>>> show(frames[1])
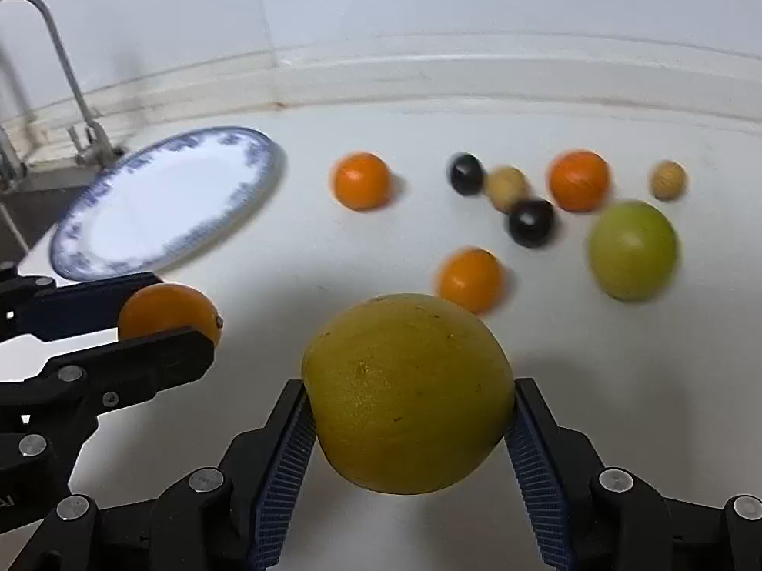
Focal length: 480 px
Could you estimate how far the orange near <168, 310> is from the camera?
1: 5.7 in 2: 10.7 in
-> 1
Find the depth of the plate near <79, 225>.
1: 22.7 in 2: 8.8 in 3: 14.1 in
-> 3
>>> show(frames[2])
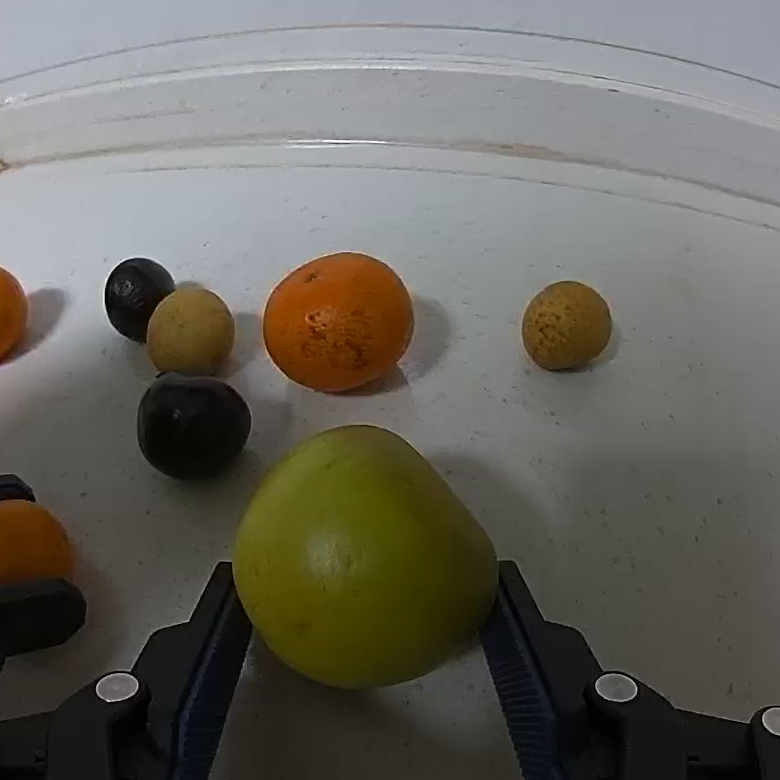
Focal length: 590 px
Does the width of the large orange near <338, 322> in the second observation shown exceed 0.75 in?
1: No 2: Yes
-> 2
